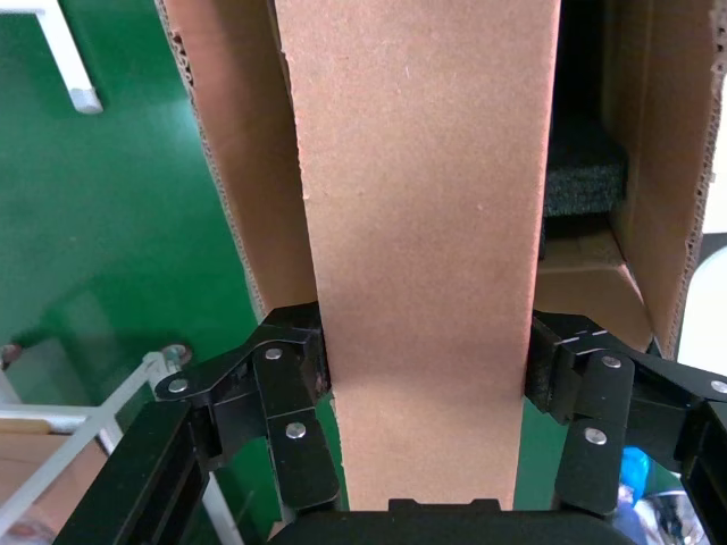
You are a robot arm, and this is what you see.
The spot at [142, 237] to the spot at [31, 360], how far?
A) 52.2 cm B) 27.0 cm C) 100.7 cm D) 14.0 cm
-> C)
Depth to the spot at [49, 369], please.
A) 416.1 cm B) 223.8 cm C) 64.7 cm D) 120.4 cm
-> B)
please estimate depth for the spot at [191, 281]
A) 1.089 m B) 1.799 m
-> B)
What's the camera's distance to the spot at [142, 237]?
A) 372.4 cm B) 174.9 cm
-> B)
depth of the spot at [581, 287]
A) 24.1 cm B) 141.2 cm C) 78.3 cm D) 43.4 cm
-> D)
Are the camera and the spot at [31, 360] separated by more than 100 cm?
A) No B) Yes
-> B)
